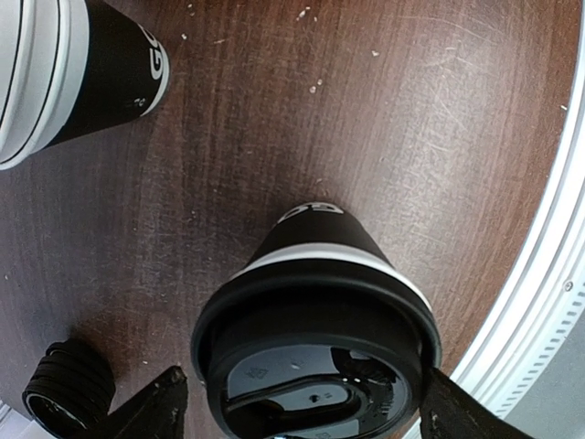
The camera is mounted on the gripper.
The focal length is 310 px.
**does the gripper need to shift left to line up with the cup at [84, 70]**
yes

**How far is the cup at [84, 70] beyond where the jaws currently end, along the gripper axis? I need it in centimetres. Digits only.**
3.7

